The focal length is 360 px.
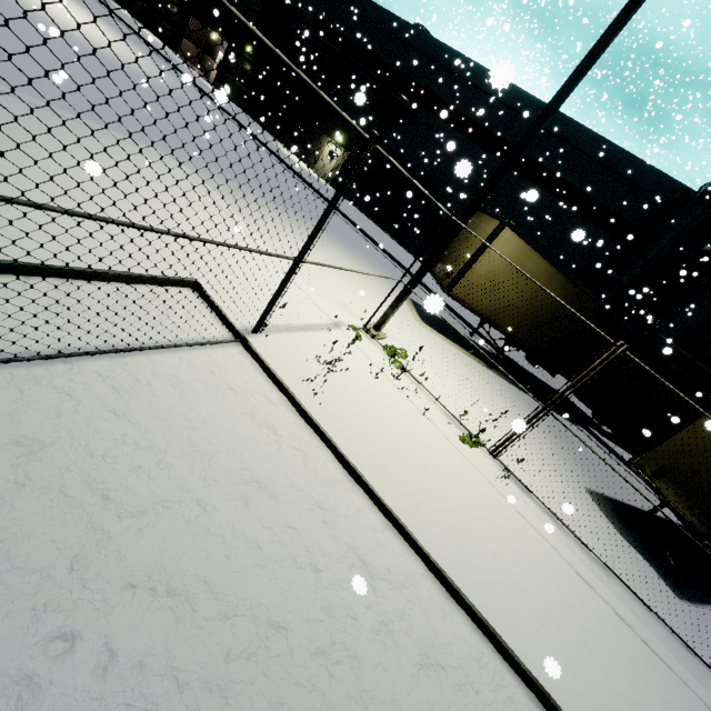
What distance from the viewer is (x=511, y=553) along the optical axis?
15.7 ft

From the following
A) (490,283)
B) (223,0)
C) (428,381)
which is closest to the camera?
(223,0)

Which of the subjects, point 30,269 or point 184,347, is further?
point 184,347

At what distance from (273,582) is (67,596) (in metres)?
1.33

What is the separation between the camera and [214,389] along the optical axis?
4.00 meters

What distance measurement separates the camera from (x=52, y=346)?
3213 millimetres

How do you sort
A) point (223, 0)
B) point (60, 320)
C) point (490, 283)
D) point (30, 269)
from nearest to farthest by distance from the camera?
point (223, 0) → point (30, 269) → point (60, 320) → point (490, 283)

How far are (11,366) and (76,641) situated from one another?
2134 millimetres

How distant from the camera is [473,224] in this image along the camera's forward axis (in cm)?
1216

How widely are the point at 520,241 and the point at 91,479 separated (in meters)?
11.7

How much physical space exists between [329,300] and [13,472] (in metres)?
6.93

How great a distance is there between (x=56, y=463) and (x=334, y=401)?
121 inches

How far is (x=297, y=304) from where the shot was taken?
265 inches

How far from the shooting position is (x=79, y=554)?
2.24 meters

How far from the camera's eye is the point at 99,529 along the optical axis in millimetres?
2395

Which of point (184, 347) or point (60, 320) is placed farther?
point (184, 347)

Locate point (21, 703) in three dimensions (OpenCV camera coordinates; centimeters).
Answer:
(-160, 167, 170)

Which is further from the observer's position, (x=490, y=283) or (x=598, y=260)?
(x=598, y=260)

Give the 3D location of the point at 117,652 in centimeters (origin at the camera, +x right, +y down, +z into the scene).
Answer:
(-135, 168, 202)

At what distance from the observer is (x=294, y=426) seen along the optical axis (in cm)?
433

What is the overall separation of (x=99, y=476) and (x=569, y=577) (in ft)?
20.1

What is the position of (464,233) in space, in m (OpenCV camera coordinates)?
(3.82, -4.25, 12.41)

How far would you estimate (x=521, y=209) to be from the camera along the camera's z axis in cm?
2148
